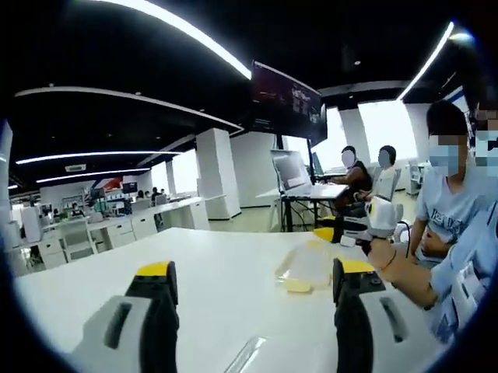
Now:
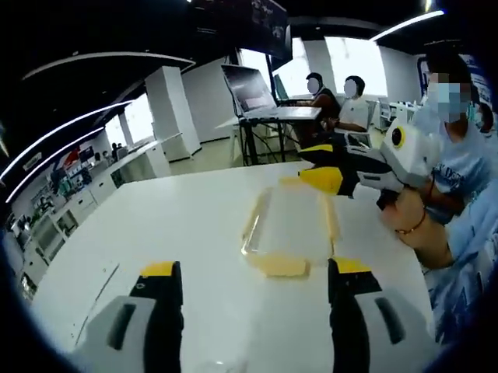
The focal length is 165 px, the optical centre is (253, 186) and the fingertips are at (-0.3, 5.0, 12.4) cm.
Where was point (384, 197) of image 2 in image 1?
[363, 246]
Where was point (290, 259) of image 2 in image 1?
[302, 282]
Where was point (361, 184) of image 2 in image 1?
[344, 236]
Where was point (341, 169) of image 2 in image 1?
[334, 228]
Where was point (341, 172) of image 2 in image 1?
[334, 230]
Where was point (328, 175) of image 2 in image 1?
[327, 231]
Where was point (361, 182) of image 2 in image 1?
[344, 234]
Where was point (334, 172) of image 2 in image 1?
[330, 230]
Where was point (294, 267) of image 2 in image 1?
[303, 286]
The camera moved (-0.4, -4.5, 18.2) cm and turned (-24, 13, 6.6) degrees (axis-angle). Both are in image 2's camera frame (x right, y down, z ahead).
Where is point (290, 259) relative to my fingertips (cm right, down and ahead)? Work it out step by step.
Same point in image 1: (302, 282)
Lens distortion: too large to triangulate
Depth by eye ≈ 22.4 cm
Right of the camera ≈ 5.6 cm
Down from the camera ≈ 11.1 cm
Offset = (right, down, depth) − fingertips = (5.6, 11.1, 22.4) − (-0.3, 5.0, 12.4) = (5.9, 6.1, 10.0) cm
Between the fingers? no
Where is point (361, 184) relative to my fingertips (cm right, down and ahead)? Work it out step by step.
Same point in image 1: (344, 236)
Lens distortion: noticeable, but triangulation still works here
With the camera's turn undone = (344, 236) rotated by (24, -13, -6.6) degrees = (299, 156)
Parallax in x = 299 − 361 = -62 px
Pixels from centre = 299 − 253 = 46 px
Depth = (focal length × move right − pixels from centre × move ahead) / parallax = (165 × (-0.4) − 46 × 18.2) / (-62) = (-66 − 837.2) / (-62) = -903.2 / (-62) = 14.6 cm
Right of the camera ≈ 11.3 cm
Down from the camera ≈ -0.2 cm
Offset = (right, down, depth) − fingertips = (11.3, -0.2, 14.6) − (-0.3, 5.0, 12.4) = (11.6, -5.2, 2.2) cm
Between the fingers? no
